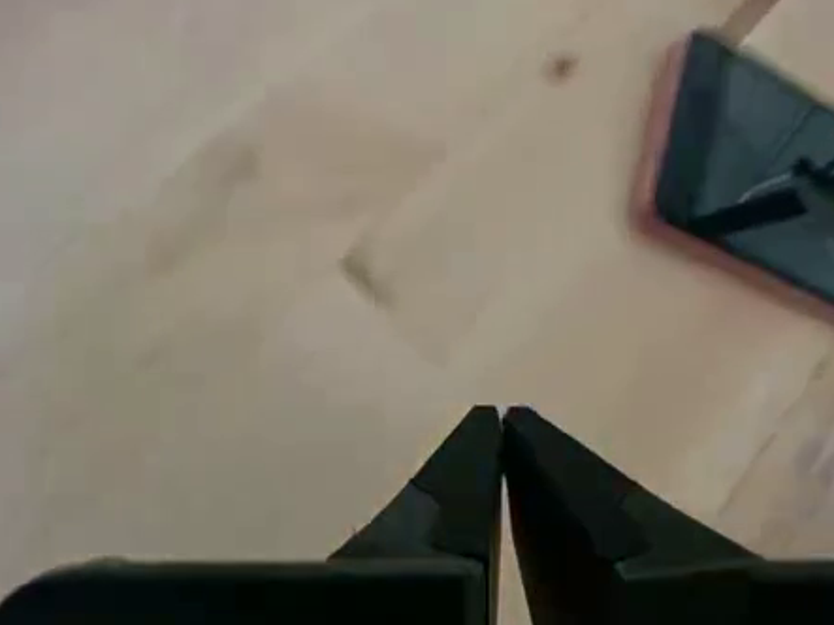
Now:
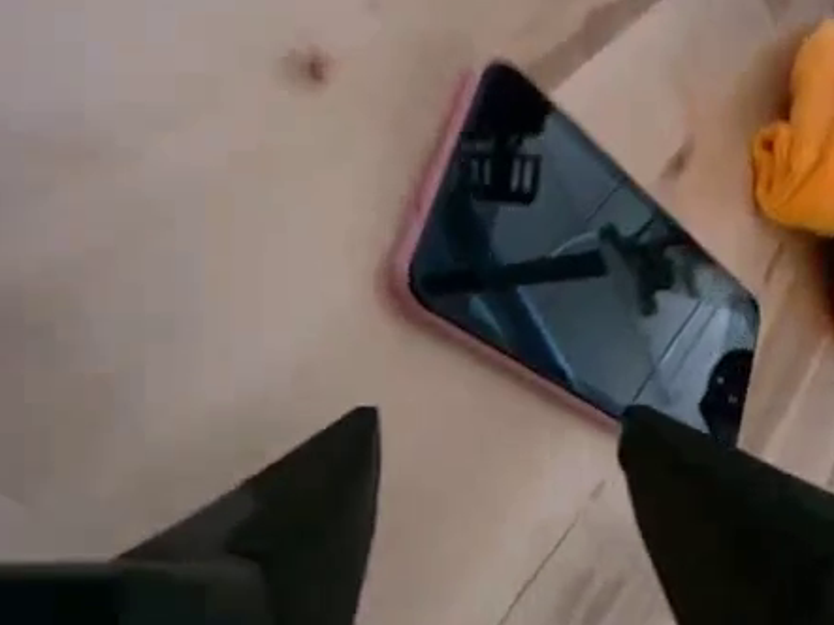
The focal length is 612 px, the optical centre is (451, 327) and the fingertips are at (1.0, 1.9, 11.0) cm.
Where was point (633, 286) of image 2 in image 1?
out of view
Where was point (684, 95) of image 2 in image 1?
out of view
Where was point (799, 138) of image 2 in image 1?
out of view
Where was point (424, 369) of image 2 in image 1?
[668, 273]
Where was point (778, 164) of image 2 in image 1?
out of view
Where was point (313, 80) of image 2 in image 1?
[561, 76]
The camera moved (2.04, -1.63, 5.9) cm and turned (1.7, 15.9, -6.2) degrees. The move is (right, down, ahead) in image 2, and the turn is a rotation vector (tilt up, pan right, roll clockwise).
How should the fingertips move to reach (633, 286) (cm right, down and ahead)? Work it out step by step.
Same point in image 1: out of view, so can't triangulate
Depth by eye: about 19.2 cm
Right of the camera = (x - centre x) * depth / focal length = (633 - 451) * 19.2 / 612 = 5.7 cm
Down from the camera = (y - centre y) * depth / focal length = (286 - 327) * 19.2 / 612 = -1.3 cm
From the fingertips = (right, down, depth) - fingertips = (5.7, -1.3, 19.2) - (1.0, 1.9, 11.0) = (4.7, -3.2, 8.2) cm
Between the fingers? no
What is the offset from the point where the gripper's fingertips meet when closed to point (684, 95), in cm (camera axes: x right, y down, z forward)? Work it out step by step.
Same point in image 1: out of view, so can't triangulate
Depth by eye: about 22.4 cm
Right of the camera = (x - centre x) * depth / focal length = (684 - 451) * 22.4 / 612 = 8.5 cm
Down from the camera = (y - centre y) * depth / focal length = (95 - 327) * 22.4 / 612 = -8.5 cm
From the fingertips = (right, down, depth) - fingertips = (8.5, -8.5, 22.4) - (1.0, 1.9, 11.0) = (7.5, -10.4, 11.4) cm
Between the fingers? no
